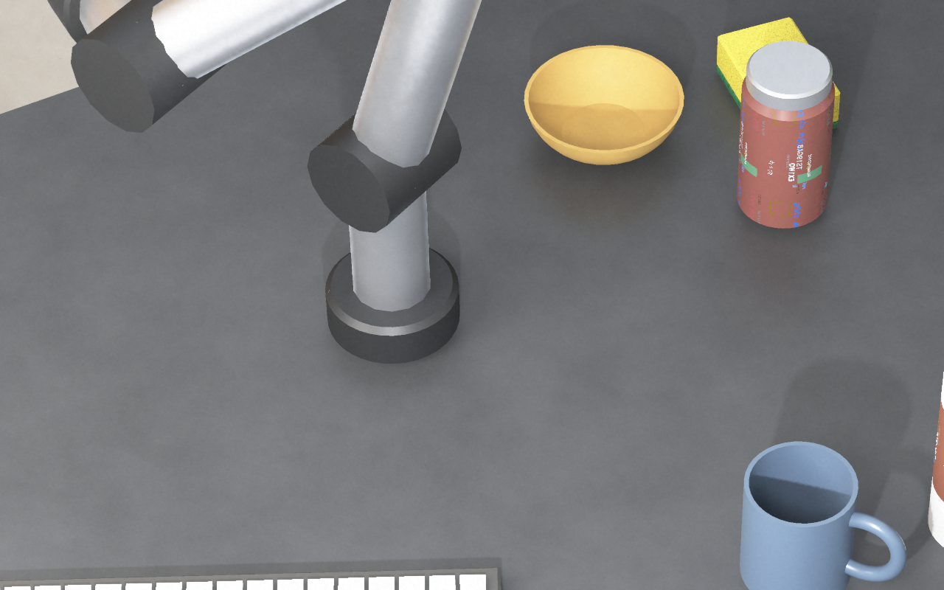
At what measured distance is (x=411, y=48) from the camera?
2.102m

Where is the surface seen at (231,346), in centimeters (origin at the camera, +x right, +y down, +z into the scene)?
(-16.2, 3.5, 232.9)

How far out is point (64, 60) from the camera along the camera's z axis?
373.1 centimetres

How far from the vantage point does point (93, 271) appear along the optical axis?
7.818 feet

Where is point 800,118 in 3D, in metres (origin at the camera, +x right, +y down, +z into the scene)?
(0.220, -0.118, 2.316)

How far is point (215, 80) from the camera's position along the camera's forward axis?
2.518 meters

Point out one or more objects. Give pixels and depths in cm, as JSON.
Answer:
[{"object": "mug", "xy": [807, 522], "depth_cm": 220.0}]

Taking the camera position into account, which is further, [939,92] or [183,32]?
[939,92]

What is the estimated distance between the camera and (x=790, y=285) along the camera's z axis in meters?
2.358

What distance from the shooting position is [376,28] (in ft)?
8.377

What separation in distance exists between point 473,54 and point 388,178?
14.02 inches

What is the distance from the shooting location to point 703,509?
7.281 feet

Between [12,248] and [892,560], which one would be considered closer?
[892,560]

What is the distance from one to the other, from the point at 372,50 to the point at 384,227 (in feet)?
1.056

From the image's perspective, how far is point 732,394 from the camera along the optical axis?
228.9 cm

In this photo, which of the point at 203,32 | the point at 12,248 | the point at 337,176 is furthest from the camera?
the point at 12,248

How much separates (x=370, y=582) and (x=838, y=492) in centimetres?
29.8

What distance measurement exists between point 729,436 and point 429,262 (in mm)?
238
